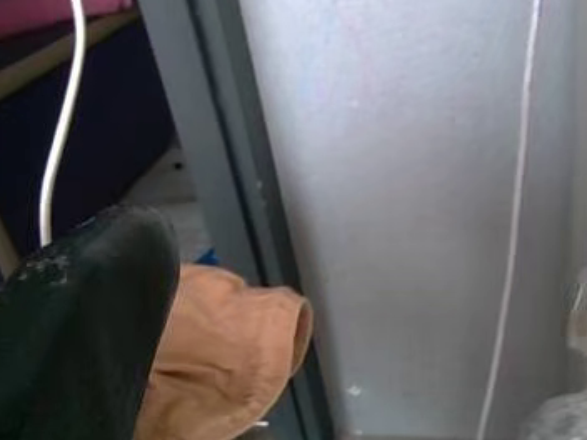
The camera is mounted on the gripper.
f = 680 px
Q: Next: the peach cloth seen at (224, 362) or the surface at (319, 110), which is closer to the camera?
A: The peach cloth seen at (224, 362).
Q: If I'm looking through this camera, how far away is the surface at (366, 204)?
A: About 77.1 centimetres.
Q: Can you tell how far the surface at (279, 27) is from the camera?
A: About 68.3 centimetres.
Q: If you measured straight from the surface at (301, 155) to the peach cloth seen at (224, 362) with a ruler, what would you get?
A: About 42.8 centimetres.
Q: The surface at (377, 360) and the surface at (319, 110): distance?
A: About 35.3 centimetres.
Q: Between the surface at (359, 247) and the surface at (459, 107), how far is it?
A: About 21.6 centimetres.
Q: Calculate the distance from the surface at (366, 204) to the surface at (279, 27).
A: About 21.9 centimetres.
